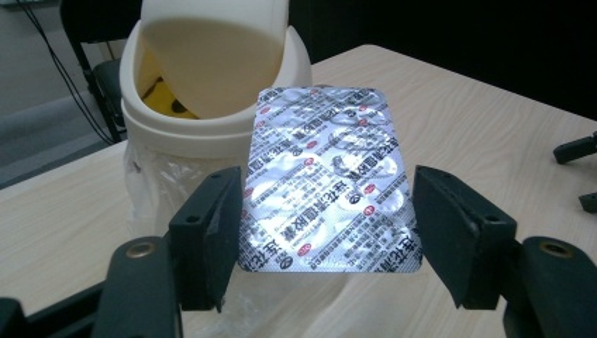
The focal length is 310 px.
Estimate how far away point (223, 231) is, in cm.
7.8
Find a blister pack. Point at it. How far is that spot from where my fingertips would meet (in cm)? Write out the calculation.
Where the fingertips would meet: pixel (324, 189), depth: about 11.4 cm
Blister pack: pixel (327, 180), depth: about 10.2 cm
Forward = object depth - fingertip depth = 10.2 - 11.4 = -1.2 cm
Right of the fingertips: about 0.0 cm
Down from the fingertips: about -0.4 cm
Straight-line distance = sqrt(forward^2 + right^2 + down^2) = sqrt((-1.2)^2 + 0.0^2 + (-0.4)^2) = 1.3 cm
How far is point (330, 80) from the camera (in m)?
0.531
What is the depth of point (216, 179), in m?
0.090
